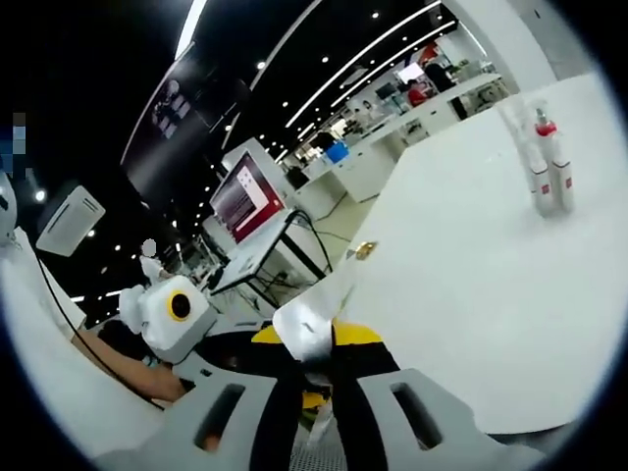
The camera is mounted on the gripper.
**Question:** Check whether the distance from the camera to point (387,151) is below 4 m.
a. No
b. Yes
**Answer:** b.

**Question:** Check whether the distance from the camera to point (186,364) is below 0.22 m.
a. No
b. Yes
**Answer:** b.

**Question:** Check whether the distance from the camera to point (372,202) is below 6 m.
a. Yes
b. No
**Answer:** a.

